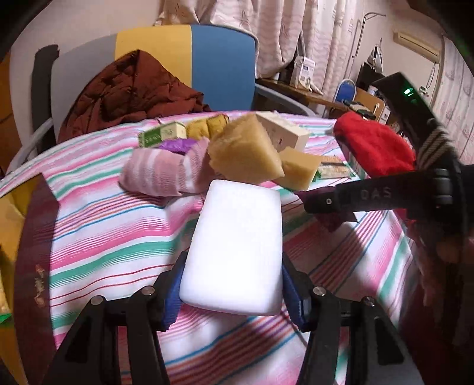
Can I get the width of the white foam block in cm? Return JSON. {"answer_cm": 5.5}
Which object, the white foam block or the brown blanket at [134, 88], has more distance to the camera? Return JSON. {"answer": "brown blanket"}
